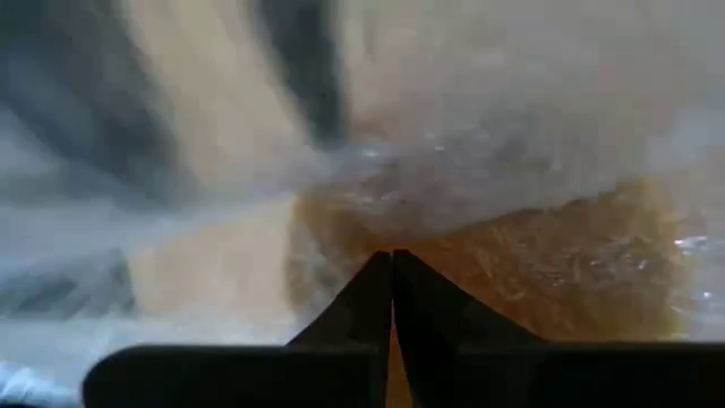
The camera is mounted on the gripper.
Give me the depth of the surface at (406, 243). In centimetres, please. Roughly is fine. It's about 15 centimetres away.
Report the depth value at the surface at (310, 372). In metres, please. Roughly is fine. I'd say 0.03 metres.
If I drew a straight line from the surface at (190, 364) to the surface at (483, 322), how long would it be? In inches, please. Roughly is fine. 2 inches
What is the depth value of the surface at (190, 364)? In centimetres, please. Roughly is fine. It's 3 centimetres away.
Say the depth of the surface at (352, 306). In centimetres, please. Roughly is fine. About 7 centimetres.
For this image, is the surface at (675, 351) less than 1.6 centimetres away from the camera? No
